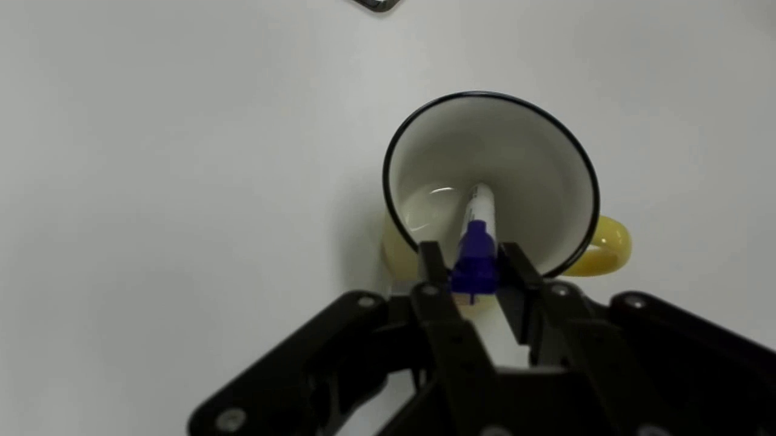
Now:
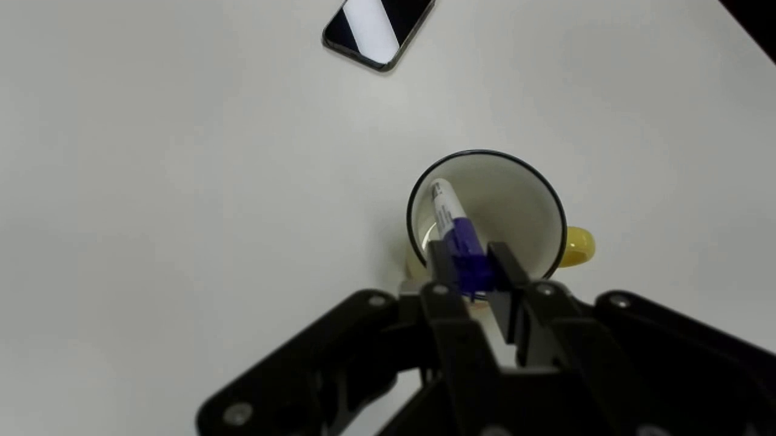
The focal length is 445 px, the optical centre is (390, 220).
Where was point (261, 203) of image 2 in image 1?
[203, 138]
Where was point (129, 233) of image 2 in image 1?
[33, 151]
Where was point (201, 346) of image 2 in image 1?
[92, 299]
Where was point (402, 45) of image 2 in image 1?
out of view
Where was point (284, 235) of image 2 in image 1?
[224, 178]
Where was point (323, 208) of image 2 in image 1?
[278, 153]
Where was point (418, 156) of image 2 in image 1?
[404, 109]
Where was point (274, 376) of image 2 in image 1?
on the gripper
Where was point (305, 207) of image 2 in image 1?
[256, 149]
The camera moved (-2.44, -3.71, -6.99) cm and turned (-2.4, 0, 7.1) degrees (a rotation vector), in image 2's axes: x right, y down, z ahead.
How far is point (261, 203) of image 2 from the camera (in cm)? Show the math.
In image 1: (203, 138)
Lens distortion: small
Corrected for the turn = (203, 138) rotated by (2.4, 0, -7.1) degrees = (192, 143)
Disparity in x = 192 - 261 = -69 px
Pixels from centre = 192 - 390 = -198 px
Depth = (focal length * move right - pixels from centre * move ahead) / disparity = (445 * (-2.44) - (-198) * (-6.99)) / (-69) = (-1085.8 - 1384.02) / (-69) = -2469.82 / (-69) = 35.8 cm
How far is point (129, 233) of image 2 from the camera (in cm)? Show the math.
In image 1: (33, 151)
Lens distortion: small
Corrected for the turn = (33, 151) rotated by (2.4, 0, -7.1) degrees = (24, 177)
Disparity in x = 24 - 129 = -105 px
Pixels from centre = 24 - 390 = -366 px
Depth = (focal length * move right - pixels from centre * move ahead) / disparity = (445 * (-2.44) - (-366) * (-6.99)) / (-105) = (-1085.8 - 2558.34) / (-105) = -3644.14 / (-105) = 34.7 cm
